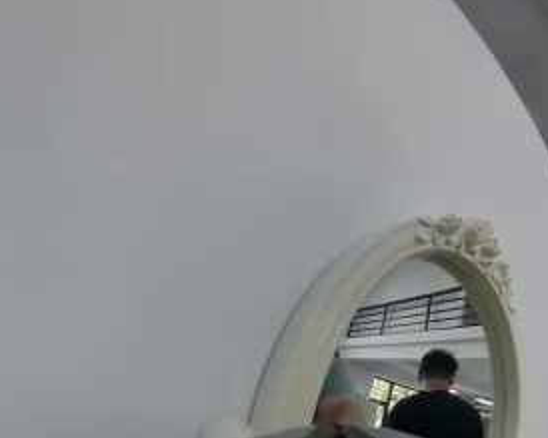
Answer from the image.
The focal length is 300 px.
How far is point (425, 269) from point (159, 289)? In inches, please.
About 14.9 in apart.
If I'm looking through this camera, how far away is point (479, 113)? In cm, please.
Looks like 78.0 cm.
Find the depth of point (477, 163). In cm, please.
Around 66.1 cm.
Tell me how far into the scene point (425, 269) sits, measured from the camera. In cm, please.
Somewhere near 43.1 cm.
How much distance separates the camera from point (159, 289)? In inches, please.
Maybe 11.7 in.
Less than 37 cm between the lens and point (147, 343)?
yes
